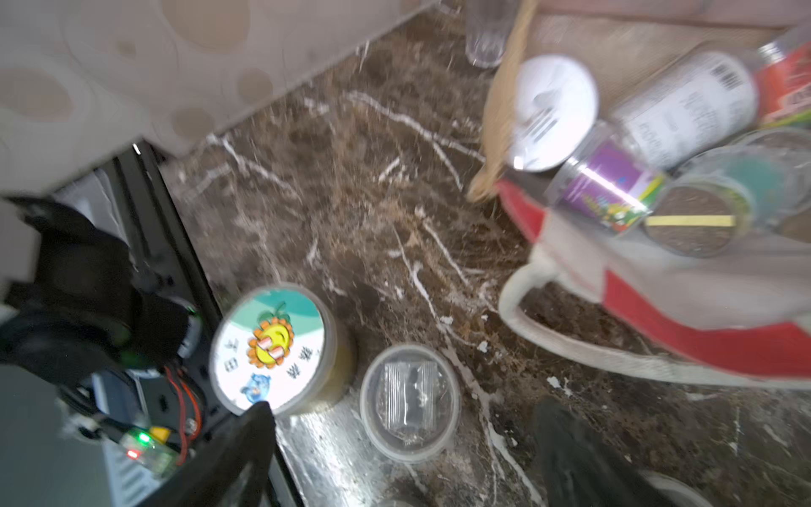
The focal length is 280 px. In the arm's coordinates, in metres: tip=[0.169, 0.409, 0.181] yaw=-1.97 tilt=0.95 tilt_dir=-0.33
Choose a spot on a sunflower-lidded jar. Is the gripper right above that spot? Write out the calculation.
Sunflower-lidded jar: pixel (267, 347)
Where the gripper would land: (421, 412)
Offset right in the image ≈ -0.102 m
Offset up in the image ≈ 0.035 m
Image right, in the arm's axes = (cos(yaw), sin(yaw)) = (cos(-1.97), sin(-1.97)) = (-0.389, -0.921)
Image up, in the arm's axes = (-sin(yaw), cos(yaw)) = (0.921, -0.389)
Move = offset right × image right + offset up × image up = -0.102 × (-0.389, -0.921) + 0.035 × (0.921, -0.389) = (0.072, 0.080) m
New position = tip + move = (0.169, 0.409) + (0.072, 0.080) = (0.241, 0.489) m
Distance to move = √(0.072² + 0.080²) = 0.108 m
Lined up (within 0.02 m)? 0.108 ≥ 0.02, so no
